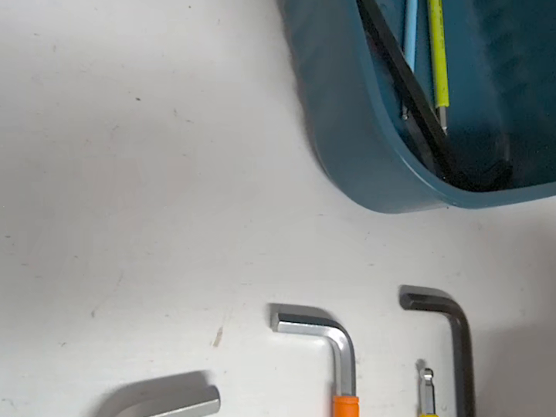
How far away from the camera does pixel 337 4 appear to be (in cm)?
21.3

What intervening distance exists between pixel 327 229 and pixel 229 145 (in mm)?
61

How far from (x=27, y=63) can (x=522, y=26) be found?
268 millimetres

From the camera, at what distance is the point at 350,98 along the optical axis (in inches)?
8.51

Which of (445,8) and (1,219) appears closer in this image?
(1,219)

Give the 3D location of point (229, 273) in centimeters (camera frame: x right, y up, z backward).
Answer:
(-2.1, -2.7, -22.8)

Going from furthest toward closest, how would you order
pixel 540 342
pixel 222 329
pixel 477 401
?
1. pixel 540 342
2. pixel 477 401
3. pixel 222 329

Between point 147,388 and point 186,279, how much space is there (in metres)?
0.04

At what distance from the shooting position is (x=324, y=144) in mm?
246

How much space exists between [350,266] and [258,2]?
0.14 metres

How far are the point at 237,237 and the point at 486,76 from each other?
0.20 meters

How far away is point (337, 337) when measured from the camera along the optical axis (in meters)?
0.24

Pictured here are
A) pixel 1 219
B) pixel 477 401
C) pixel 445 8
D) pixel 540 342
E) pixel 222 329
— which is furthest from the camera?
pixel 445 8

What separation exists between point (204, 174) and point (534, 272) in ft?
0.69

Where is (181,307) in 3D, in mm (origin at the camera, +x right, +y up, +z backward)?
(-40, -38, -215)

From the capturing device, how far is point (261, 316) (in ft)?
0.75

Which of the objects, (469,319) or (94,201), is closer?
(94,201)

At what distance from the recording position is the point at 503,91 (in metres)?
0.32

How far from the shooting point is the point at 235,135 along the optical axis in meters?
0.24

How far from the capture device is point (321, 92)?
240 mm

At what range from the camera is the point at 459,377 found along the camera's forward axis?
268mm

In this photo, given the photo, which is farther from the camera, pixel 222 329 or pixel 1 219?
pixel 222 329

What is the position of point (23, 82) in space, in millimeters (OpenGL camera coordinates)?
(-101, 47, -208)
